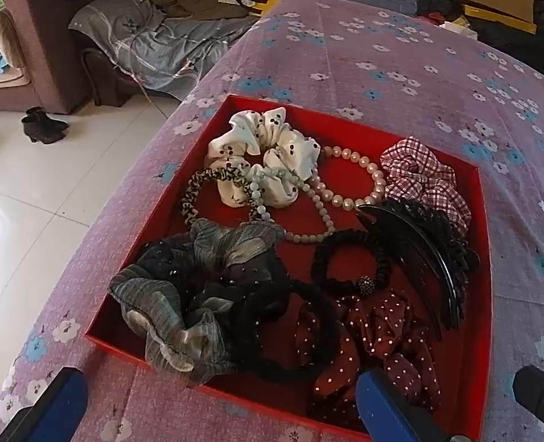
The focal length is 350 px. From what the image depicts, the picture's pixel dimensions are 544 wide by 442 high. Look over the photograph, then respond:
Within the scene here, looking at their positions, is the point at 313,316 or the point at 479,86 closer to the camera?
the point at 313,316

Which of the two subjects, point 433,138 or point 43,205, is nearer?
point 433,138

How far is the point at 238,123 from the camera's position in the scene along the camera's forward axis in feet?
0.869

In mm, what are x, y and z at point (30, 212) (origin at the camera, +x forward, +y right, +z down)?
(1218, -1023, -72)

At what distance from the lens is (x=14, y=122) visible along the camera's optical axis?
1624mm

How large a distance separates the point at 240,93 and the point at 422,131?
0.201 metres

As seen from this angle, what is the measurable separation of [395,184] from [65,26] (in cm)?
172.2

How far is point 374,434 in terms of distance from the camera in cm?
8.9

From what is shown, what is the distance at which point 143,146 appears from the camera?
143.9 centimetres

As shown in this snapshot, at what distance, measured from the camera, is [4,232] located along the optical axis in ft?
3.800

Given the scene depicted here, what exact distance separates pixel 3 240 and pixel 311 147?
1.445 metres

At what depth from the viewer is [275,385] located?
18.0 centimetres

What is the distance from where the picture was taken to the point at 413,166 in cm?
26.6

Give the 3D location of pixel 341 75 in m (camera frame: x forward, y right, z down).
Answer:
(0.405, 0.091, -0.185)

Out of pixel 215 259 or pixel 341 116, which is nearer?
pixel 215 259

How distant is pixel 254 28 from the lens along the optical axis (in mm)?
481

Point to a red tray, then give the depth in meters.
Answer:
(480, 291), 0.210 meters

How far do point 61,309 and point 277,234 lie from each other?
156 mm
